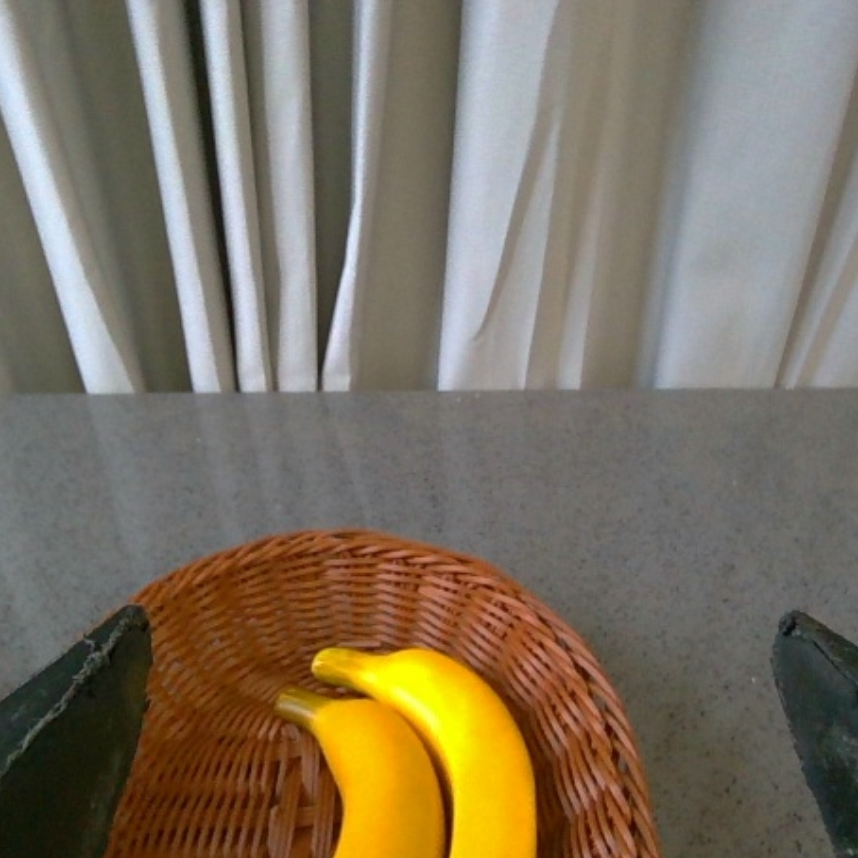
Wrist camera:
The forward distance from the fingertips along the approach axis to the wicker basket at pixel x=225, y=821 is 12.0 cm.
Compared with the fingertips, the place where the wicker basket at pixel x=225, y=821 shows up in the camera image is lower.
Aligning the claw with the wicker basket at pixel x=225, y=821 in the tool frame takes 8.2 cm left and 21.7 cm down.
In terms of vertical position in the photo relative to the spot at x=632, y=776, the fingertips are further up.
